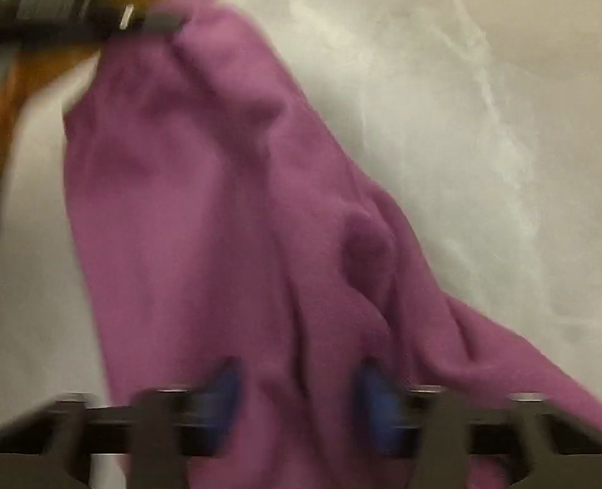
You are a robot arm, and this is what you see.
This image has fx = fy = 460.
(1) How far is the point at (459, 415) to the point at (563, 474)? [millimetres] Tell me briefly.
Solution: They're about 25 mm apart.
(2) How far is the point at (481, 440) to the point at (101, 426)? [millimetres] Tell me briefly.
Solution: They're about 72 mm apart.
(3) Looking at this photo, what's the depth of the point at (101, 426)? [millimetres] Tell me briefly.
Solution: Looks like 78 mm.
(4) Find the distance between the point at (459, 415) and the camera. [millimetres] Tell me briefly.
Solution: Its depth is about 79 mm.
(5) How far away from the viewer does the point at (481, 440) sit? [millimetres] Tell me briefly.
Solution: The camera is 78 mm from the point at (481, 440).
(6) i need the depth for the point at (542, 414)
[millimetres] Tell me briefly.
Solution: Somewhere near 76 mm.
